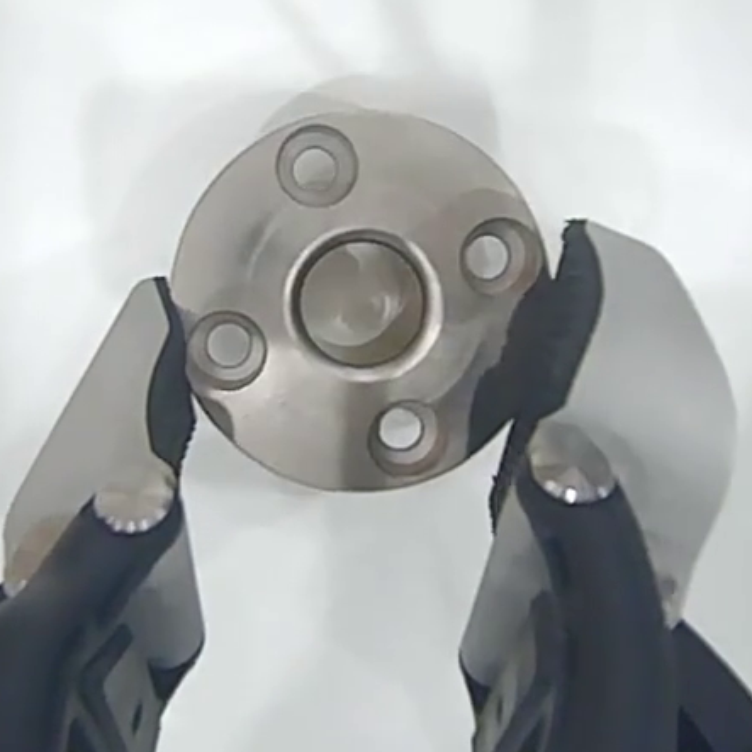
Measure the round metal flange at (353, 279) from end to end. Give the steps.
Physical size ~ 5.2 cm
Endpoints: (293, 479), (403, 116)
Size in the image = sqrt((403 - 293)**2 + (479 - 116)**2) = 379 px
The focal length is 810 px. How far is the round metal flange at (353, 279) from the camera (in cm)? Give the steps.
Depth = focal length * physical size / size in the image = 810 * 5.2 / 379 = 11.1 cm
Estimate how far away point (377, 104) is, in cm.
13.3
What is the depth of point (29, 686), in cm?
7.1
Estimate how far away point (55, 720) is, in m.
0.07
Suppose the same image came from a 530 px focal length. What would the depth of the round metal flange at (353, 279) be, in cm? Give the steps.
Depth = focal length * physical size / size in the image = 530 * 5.2 / 379 = 7.3 cm
